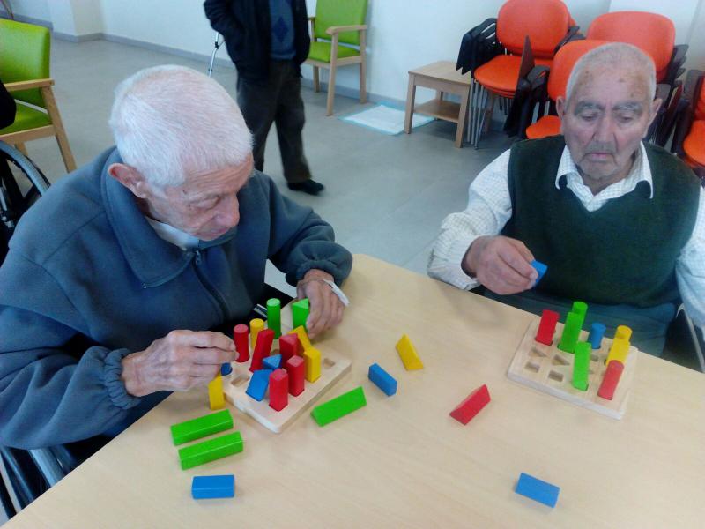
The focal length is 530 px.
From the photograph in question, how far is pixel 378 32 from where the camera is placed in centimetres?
489

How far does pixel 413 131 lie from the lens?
454 centimetres

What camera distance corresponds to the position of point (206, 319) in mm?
1134

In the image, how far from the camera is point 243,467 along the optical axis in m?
0.80

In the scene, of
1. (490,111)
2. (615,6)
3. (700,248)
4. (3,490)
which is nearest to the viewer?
(3,490)

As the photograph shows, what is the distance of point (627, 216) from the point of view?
134 centimetres

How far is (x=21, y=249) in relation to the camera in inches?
35.0

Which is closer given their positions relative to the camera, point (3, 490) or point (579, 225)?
point (3, 490)

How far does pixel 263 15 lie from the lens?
2.80m

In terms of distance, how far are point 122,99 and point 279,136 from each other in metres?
2.56

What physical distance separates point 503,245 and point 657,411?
0.42 metres

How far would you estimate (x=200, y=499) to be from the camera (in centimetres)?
75

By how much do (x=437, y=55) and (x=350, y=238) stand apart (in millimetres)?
2539

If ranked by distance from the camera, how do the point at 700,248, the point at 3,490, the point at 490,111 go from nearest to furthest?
the point at 3,490
the point at 700,248
the point at 490,111

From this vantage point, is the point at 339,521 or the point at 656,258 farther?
the point at 656,258

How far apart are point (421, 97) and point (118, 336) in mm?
4404

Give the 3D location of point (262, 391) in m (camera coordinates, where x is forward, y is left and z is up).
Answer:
(0.88, 0.15, -0.21)

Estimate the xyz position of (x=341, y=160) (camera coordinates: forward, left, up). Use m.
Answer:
(3.92, 0.08, 0.77)

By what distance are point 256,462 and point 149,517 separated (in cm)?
16

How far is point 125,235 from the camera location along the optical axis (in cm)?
96

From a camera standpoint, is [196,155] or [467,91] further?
[467,91]

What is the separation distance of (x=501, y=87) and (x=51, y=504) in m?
3.44

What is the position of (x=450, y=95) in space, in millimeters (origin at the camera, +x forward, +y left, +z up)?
(4785, -886, 1522)
